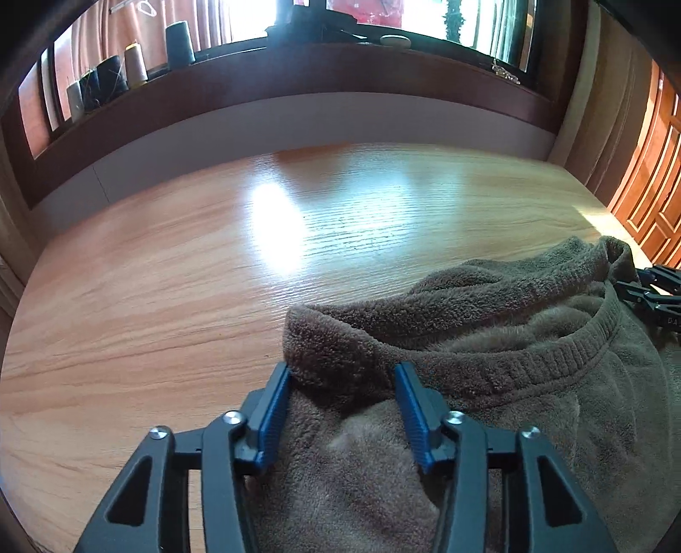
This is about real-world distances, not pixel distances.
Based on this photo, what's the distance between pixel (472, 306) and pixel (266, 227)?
17.8 cm
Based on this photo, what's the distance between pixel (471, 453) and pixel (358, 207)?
22.7 cm
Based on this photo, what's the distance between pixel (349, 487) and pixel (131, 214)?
36.9 cm
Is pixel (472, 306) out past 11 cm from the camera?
yep
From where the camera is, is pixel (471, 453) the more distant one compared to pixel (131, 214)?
nope
